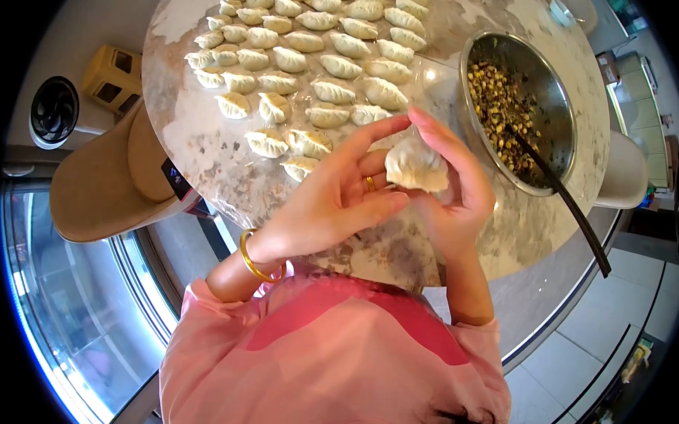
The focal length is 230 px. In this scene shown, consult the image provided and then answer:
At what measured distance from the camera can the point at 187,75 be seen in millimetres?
278

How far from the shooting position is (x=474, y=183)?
0.146 metres

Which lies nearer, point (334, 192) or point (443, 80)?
point (334, 192)

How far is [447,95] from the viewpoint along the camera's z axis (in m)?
0.283

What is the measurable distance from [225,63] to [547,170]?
1.686ft

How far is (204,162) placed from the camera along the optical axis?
0.297m

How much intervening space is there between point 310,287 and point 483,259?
269 mm

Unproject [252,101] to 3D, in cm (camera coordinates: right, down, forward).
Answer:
(-13.0, -16.2, 28.9)

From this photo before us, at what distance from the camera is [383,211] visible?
157 millimetres

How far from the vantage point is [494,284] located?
1.116 meters

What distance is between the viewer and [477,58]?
239 millimetres

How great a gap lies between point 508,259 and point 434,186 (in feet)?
0.930

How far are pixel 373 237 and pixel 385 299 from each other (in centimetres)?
8.6

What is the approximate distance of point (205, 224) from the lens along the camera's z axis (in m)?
0.996

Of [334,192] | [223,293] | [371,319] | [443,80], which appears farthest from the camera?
[443,80]

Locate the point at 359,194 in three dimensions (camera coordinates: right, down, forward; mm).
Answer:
(17, -15, 195)

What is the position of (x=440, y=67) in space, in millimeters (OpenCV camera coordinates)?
(160, -228, 280)

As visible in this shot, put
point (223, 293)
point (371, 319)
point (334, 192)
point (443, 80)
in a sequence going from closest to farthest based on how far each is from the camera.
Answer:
point (334, 192), point (371, 319), point (223, 293), point (443, 80)

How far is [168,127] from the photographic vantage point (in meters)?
0.290

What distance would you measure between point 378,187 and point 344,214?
5.6cm

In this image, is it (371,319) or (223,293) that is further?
(223,293)

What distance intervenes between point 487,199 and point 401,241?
16.8cm
